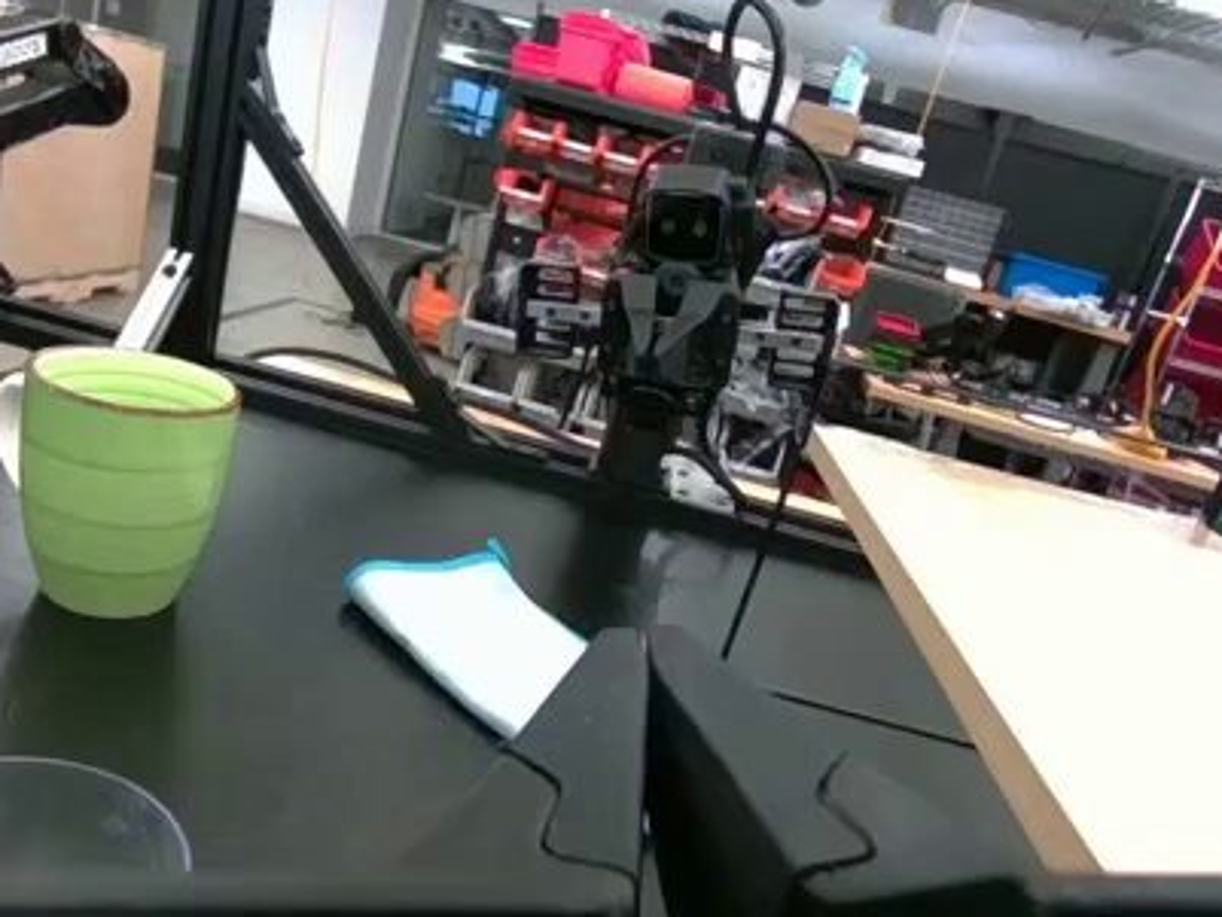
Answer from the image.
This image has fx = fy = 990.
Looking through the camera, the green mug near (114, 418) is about 16.0 inches away.
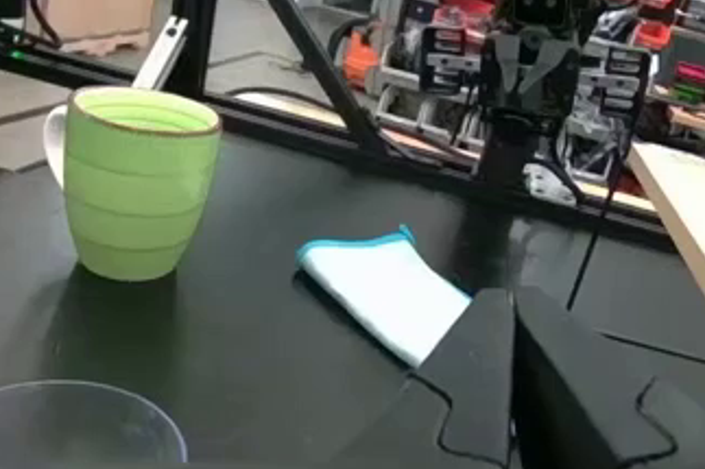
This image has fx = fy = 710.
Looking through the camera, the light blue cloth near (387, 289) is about 19.8 inches away.
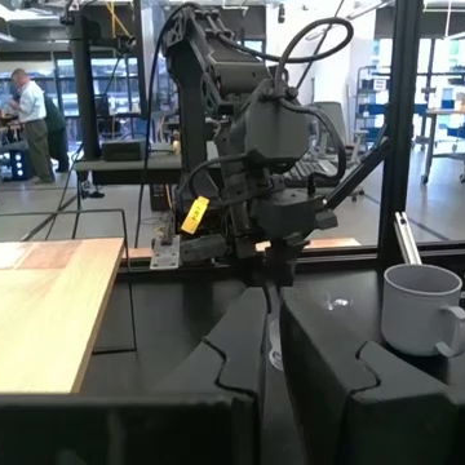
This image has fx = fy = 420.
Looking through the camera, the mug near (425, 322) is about 18.5 inches away.
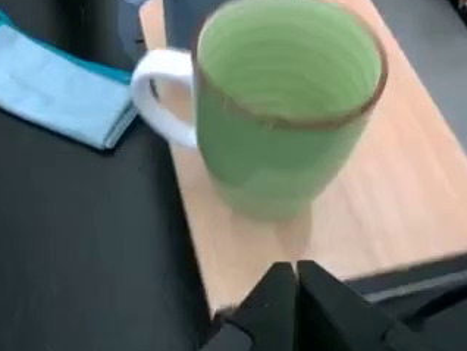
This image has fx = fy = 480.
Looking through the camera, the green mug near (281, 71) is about 9.8 inches away.
